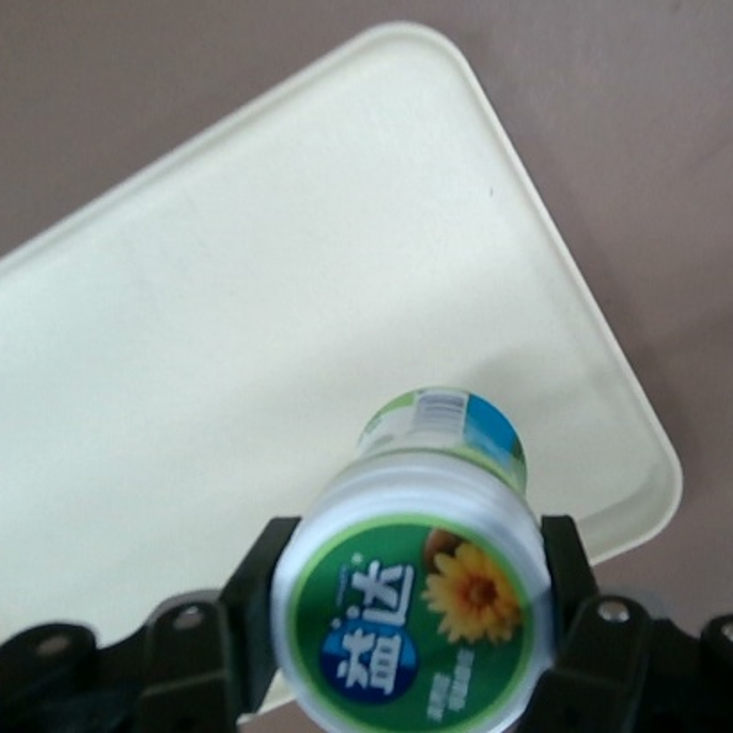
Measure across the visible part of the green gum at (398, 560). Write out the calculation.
Real span: about 5.0 cm
Edge pixels: (279, 560), (546, 560)
Apparent span = 546 - 279 = 267 px
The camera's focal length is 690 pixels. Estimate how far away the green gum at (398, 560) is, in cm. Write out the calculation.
Distance = focal length * real span / apparent span = 690 * 5.0 / 267 = 12.9 cm
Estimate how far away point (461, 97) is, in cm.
30.5
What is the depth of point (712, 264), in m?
0.312
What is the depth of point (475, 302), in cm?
32.0
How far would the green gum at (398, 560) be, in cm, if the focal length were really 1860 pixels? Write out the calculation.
Distance = focal length * real span / apparent span = 1860 * 5.0 / 267 = 34.8 cm
